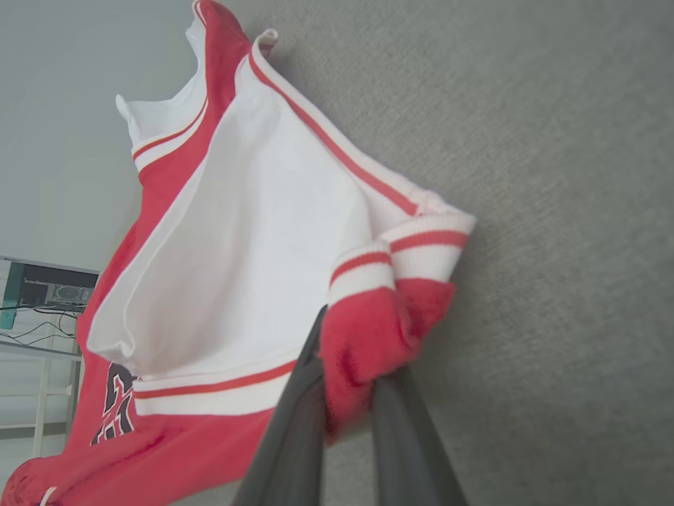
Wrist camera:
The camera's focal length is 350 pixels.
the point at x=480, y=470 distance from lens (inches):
3
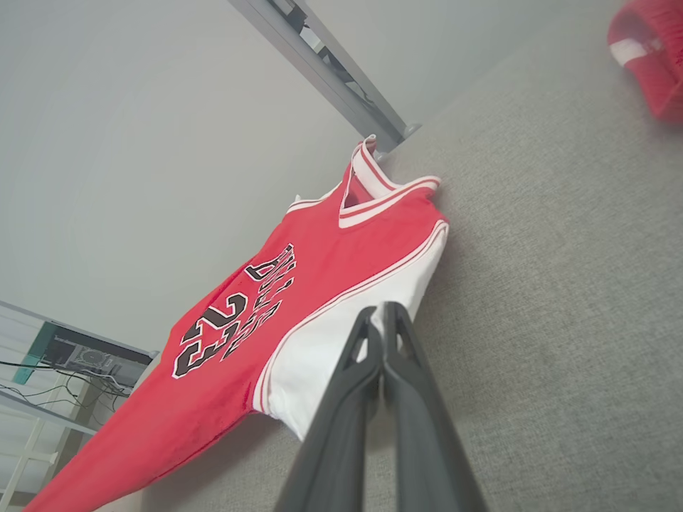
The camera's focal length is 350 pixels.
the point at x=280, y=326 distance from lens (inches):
10
